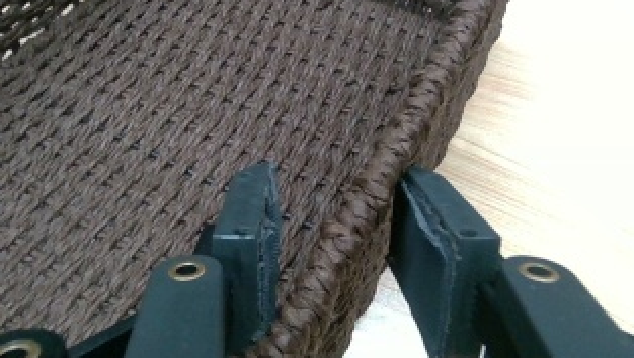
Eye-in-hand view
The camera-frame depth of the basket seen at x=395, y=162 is 3.8 in.
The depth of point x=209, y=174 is 8.4 in.
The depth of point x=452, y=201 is 3.3 in.
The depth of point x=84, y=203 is 8.1 in.
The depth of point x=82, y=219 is 7.9 in.
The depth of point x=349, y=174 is 8.4 in.
